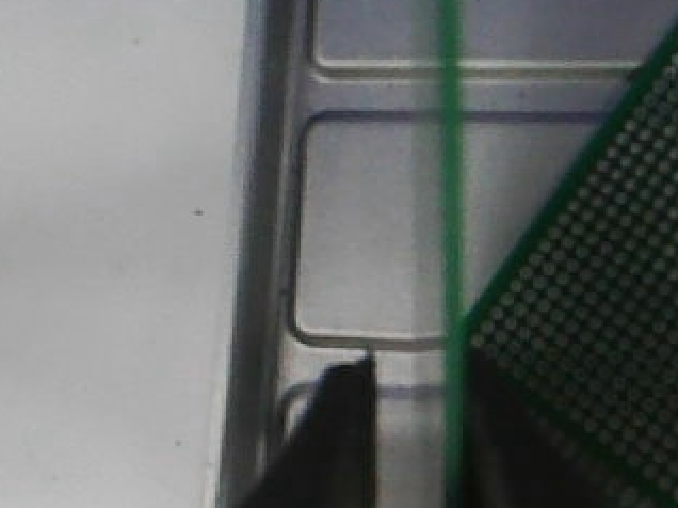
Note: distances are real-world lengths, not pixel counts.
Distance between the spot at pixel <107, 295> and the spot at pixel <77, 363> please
1.2 cm
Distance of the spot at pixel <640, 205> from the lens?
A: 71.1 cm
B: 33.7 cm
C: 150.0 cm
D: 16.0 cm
D
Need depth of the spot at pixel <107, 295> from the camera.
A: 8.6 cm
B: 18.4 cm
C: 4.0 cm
B
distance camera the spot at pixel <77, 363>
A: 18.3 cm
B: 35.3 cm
A
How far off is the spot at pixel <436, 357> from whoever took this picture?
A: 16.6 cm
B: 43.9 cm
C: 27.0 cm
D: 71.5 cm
A
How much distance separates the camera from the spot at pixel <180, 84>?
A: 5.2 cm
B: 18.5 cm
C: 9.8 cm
B
